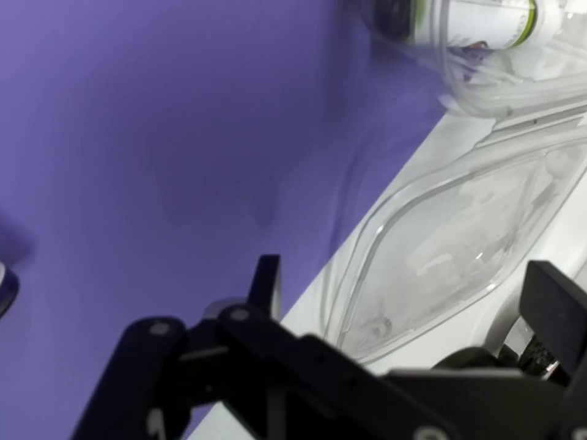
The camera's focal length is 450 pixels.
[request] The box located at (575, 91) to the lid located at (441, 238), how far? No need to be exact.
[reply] 12 cm.
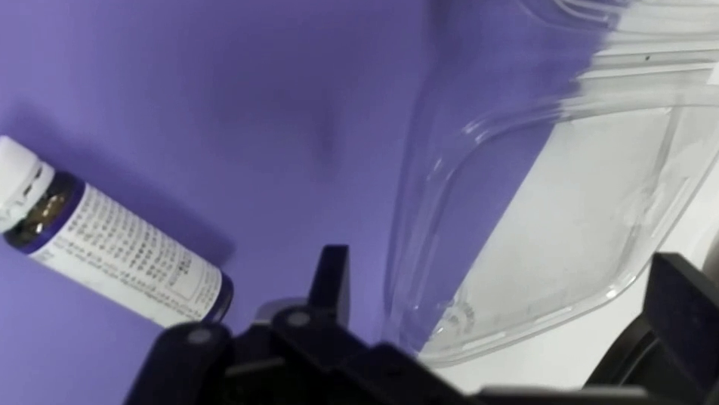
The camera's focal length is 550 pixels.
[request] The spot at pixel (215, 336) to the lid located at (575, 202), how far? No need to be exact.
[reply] 22 cm.
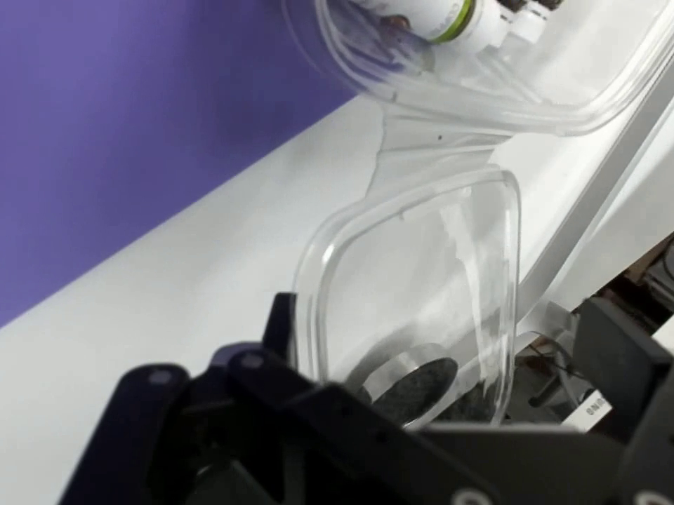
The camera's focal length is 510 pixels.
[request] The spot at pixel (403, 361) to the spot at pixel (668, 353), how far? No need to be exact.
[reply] 24 cm.
